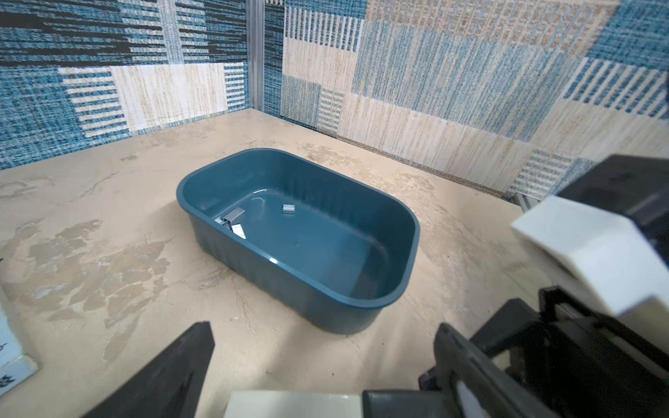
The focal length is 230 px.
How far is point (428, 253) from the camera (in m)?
0.322
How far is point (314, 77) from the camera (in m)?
0.631
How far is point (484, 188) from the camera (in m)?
0.549
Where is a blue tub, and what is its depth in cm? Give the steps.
Position in the image: (326, 260)
Endpoints: (258, 287), (335, 172)
Apparent size = √((335 − 258)² + (287 − 172)²) = 138 px
Actual size ≈ 16.3 cm
Distance from the camera = focal length × actual size ÷ apparent size = 230 × 16.3 ÷ 138 = 27.2 cm
